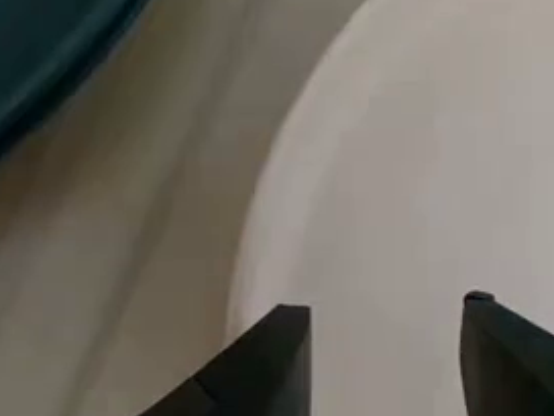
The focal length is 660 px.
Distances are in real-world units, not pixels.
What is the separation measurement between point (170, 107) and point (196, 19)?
0.02 metres

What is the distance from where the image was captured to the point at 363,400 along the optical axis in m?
0.14

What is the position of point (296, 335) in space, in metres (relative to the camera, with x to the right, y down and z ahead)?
(0.003, 0.017, 0.089)

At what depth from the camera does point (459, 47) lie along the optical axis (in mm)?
139

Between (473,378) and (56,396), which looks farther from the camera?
(56,396)

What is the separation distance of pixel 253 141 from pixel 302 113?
0.02 metres

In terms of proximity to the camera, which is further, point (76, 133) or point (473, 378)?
point (76, 133)

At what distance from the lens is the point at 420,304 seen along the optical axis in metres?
0.14

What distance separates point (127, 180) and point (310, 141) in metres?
0.04

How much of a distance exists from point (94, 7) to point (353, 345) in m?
0.08

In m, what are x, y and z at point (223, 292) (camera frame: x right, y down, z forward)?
(-0.011, 0.018, 0.141)

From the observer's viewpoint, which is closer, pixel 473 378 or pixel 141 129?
pixel 473 378

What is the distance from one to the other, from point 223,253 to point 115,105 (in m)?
0.04

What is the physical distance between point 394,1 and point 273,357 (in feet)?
0.27

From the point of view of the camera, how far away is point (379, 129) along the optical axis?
0.14 m

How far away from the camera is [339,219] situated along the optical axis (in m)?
0.13

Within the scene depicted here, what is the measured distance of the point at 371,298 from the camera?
13.5 cm

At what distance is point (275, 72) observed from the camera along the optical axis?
0.14 metres

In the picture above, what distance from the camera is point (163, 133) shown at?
14.0cm

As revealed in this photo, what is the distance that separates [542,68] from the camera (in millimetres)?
142

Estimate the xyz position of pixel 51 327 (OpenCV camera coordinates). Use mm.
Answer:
(-45, 24, 137)
